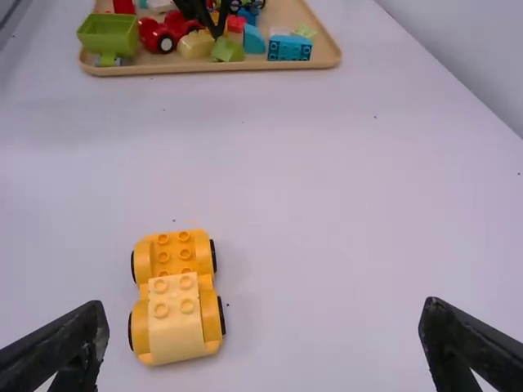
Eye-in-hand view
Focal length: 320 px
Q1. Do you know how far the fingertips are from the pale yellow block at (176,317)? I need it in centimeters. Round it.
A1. 12 centimeters

